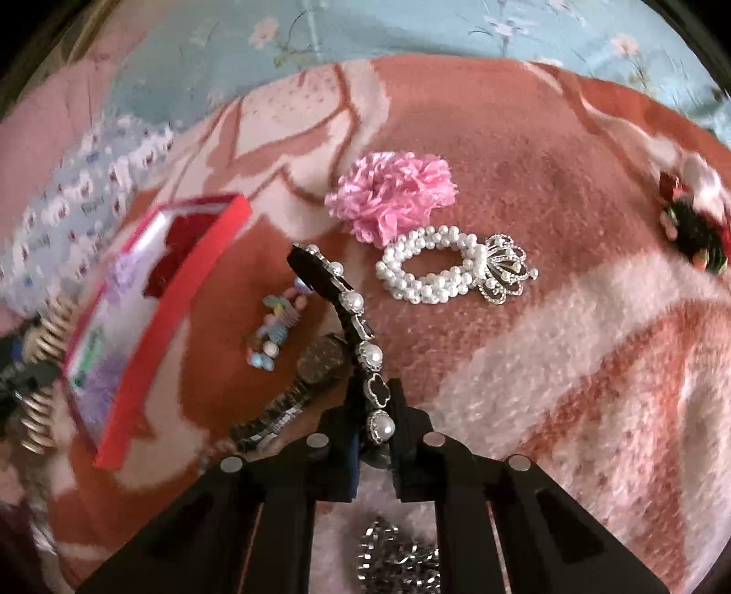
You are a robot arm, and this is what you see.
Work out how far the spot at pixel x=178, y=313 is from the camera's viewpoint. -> 7.6 inches
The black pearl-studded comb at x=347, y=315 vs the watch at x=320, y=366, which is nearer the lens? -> the black pearl-studded comb
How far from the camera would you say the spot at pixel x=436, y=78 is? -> 10.0 inches
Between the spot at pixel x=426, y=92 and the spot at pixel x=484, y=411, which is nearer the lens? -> the spot at pixel x=484, y=411
